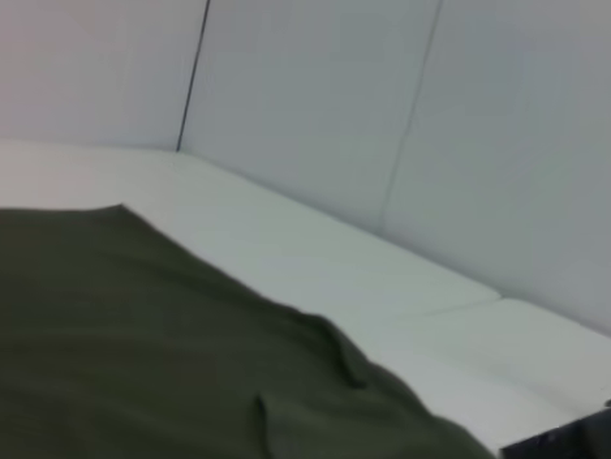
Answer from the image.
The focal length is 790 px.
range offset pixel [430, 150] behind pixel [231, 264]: 22.7cm
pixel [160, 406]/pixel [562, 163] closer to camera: Pixel [160, 406]
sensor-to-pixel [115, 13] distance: 108.1cm
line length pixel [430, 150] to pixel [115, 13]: 46.7cm
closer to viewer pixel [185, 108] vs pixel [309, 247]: Pixel [309, 247]
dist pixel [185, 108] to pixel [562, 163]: 60.4cm
